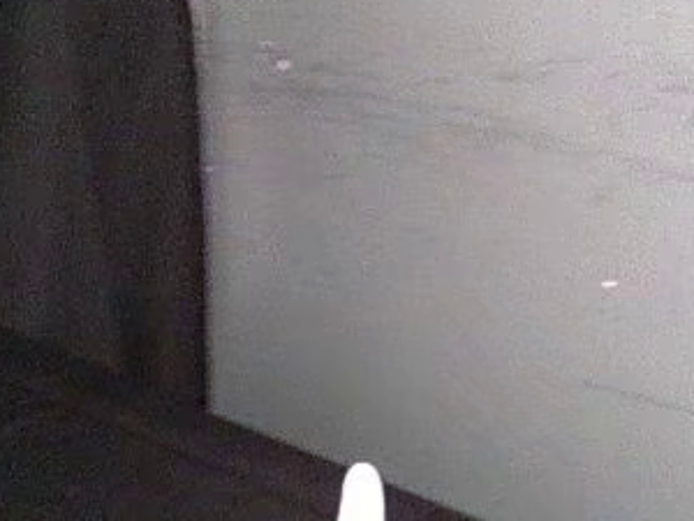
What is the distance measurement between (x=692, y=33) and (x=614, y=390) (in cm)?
28.8

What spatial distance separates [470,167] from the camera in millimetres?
774

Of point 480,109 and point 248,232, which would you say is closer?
point 480,109

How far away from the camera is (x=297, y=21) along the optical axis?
0.824 meters

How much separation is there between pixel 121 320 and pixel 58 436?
0.376 metres

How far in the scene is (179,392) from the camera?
955 mm

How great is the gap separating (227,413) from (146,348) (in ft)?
0.429

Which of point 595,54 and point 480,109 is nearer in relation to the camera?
point 595,54

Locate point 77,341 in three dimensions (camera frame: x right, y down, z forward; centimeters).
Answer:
(-27.7, 8.3, 91.9)

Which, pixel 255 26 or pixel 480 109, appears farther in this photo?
pixel 255 26

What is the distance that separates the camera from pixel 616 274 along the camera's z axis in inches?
28.96

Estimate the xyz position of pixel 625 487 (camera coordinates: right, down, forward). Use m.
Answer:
(0.233, 0.191, 0.782)

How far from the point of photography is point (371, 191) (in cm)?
83.1

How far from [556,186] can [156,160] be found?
375 mm

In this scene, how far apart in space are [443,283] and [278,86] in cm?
23.9

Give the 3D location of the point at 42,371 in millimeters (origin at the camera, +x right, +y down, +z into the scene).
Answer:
(-215, 78, 630)

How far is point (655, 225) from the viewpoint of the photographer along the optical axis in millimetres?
709

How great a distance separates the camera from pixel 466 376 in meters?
0.833

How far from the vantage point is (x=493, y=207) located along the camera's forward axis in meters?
0.774

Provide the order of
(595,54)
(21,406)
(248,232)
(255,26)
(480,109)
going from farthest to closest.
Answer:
1. (248,232)
2. (255,26)
3. (480,109)
4. (595,54)
5. (21,406)

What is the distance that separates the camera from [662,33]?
66.9 centimetres

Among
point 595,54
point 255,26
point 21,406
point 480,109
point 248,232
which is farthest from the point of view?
point 248,232

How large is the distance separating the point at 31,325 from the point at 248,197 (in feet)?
0.828
